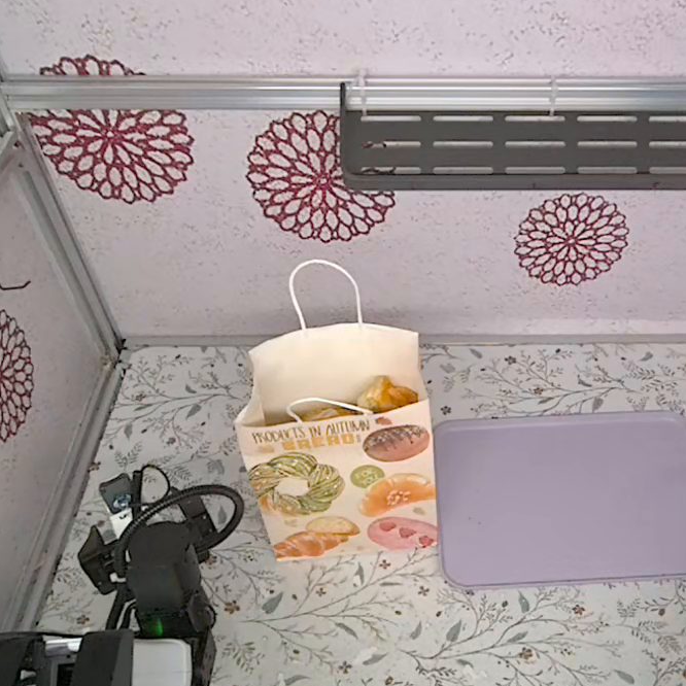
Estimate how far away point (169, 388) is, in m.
1.180
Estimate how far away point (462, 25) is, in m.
0.901
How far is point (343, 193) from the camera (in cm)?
108.0
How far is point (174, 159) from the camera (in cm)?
103.8
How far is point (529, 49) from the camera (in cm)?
92.5
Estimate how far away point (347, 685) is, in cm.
88.5
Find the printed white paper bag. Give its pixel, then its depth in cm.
(338, 442), 83.0 cm
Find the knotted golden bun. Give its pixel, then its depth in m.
(381, 396), 0.900 m
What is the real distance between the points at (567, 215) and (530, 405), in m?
0.284
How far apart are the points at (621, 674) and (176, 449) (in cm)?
67.7
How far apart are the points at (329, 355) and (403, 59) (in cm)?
37.2
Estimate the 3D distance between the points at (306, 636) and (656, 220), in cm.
75.7
